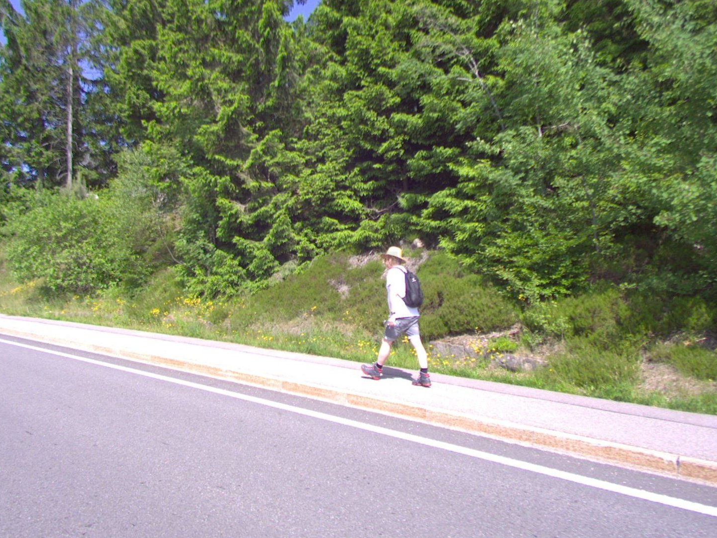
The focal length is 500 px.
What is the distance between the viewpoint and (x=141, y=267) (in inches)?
728

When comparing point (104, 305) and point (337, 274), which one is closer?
point (337, 274)

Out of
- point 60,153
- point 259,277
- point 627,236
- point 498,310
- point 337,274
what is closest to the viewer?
point 498,310

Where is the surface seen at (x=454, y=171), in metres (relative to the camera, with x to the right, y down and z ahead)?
(2.19, -2.21, 11.75)

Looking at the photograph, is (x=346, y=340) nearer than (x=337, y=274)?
Yes

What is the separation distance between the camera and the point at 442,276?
10408mm

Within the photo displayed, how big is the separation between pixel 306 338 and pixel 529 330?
4686mm

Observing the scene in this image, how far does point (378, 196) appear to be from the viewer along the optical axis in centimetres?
1460

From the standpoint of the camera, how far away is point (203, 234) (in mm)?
15065

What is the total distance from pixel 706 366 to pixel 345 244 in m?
8.53

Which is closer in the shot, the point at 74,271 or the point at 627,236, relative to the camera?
the point at 627,236

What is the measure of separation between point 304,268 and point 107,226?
733cm

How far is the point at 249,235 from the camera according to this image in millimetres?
15169

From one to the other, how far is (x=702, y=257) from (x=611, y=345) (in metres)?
2.18

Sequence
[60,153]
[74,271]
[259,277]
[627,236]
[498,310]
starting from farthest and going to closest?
[60,153] > [74,271] > [259,277] > [627,236] > [498,310]

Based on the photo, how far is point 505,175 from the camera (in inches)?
366

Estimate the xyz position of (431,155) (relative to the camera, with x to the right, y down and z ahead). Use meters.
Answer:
(1.80, -2.75, 12.53)

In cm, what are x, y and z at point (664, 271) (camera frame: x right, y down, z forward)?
(493, 3, 861)

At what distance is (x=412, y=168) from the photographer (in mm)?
13008

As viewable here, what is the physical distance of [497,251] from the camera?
35.5 feet

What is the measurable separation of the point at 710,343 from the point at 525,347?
226 centimetres

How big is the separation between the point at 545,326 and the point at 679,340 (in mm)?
1723

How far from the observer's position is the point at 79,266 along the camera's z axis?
18085 millimetres
